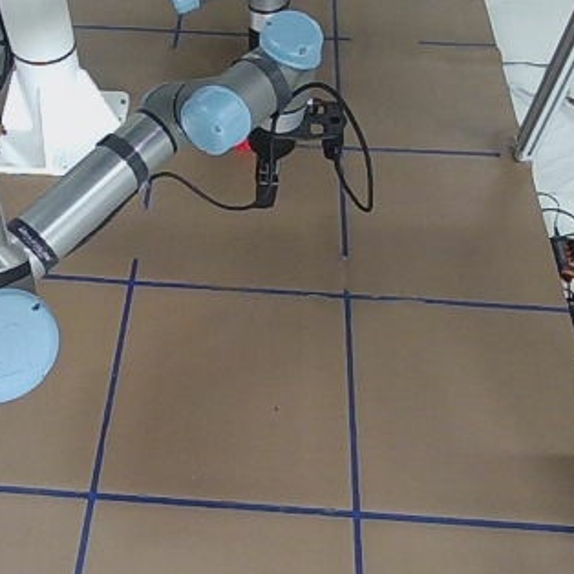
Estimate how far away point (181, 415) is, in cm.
110.2
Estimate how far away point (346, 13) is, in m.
1.775
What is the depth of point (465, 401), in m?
1.118
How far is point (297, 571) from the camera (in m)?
0.963
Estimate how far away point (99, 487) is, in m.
1.032
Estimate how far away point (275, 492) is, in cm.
102.9
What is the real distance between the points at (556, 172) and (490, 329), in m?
0.600
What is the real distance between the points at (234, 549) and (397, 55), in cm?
126.0
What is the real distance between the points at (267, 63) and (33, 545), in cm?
74.2
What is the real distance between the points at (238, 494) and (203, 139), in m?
0.538
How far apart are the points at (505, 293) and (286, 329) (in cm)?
42.0
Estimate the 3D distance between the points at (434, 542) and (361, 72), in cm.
112.0
